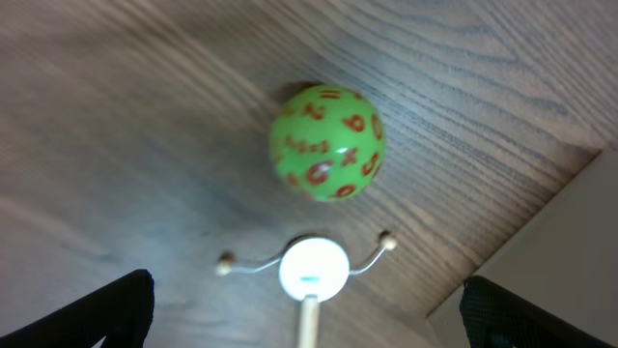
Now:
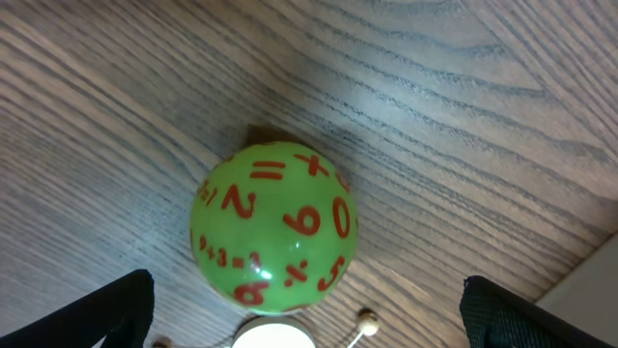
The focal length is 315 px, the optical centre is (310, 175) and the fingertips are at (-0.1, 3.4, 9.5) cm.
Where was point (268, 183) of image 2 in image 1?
[332, 100]
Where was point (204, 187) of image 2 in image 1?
[284, 109]
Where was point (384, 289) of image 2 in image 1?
[400, 215]
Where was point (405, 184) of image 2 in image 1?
[416, 129]
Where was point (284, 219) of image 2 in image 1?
[343, 120]
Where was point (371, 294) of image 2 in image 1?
[390, 219]
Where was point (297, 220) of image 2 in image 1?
[351, 122]
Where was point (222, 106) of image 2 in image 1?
[285, 68]
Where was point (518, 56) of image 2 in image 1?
[497, 34]
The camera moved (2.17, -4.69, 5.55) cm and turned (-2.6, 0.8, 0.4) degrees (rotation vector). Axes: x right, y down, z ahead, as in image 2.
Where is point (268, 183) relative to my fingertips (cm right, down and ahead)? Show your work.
In image 1: (332, 100)
Lens distortion: small
Corrected for the turn = (332, 100) rotated by (2.6, -0.8, -0.4) degrees = (327, 85)
Parallax in y = 85 − 183 = -98 px
Pixels from centre = 85 − 175 = -90 px
Depth = (focal length × move down − pixels from centre × move ahead) / parallax = (315 × (-4.69) − (-90) × 5.55) / (-98) = (-1477.35 − (-499.5)) / (-98) = -977.85 / (-98) = 10.0 cm
Right of the camera = (x − centre x) × depth / focal length = (268 − 310) × 10.0 / 315 = -1.3 cm
Down from the camera = (y − centre y) × depth / focal length = (183 − 175) × 10.0 / 315 = 0.3 cm
Offset = (right, down, depth) − fingertips = (-1.3, 0.3, 10.0) − (-0.1, 3.4, 9.5) = (-1.2, -3.1, 0.5) cm
Between the fingers? no
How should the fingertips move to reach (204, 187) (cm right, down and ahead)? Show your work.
In image 1: (284, 109)
Lens distortion: small
Corrected for the turn = (284, 109) rotated by (2.6, -0.8, -0.4) degrees = (279, 94)
Parallax in y = 94 − 187 = -93 px
Pixels from centre = 94 − 175 = -81 px
Depth = (focal length × move down − pixels from centre × move ahead) / parallax = (315 × (-4.69) − (-81) × 5.55) / (-93) = (-1477.35 − (-449.55)) / (-93) = -1027.8 / (-93) = 11.1 cm
Right of the camera = (x − centre x) × depth / focal length = (204 − 310) × 11.1 / 315 = -3.7 cm
Down from the camera = (y − centre y) × depth / focal length = (187 − 175) × 11.1 / 315 = 0.4 cm
Offset = (right, down, depth) − fingertips = (-3.7, 0.4, 11.1) − (-0.1, 3.4, 9.5) = (-3.6, -3.0, 1.6) cm
Between the fingers? no
